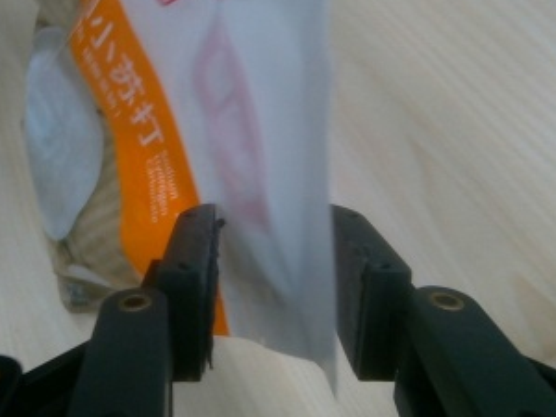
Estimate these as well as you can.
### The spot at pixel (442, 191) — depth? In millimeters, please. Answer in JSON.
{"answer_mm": 226}

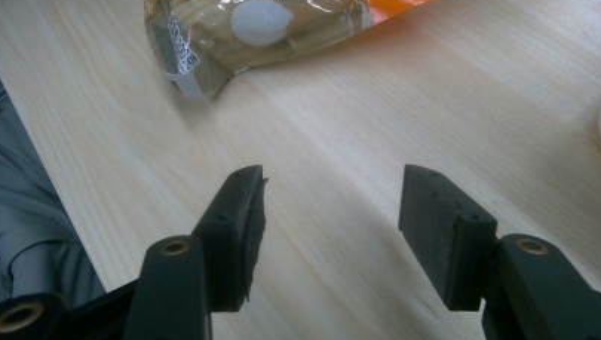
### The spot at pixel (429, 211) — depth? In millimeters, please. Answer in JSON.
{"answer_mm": 82}

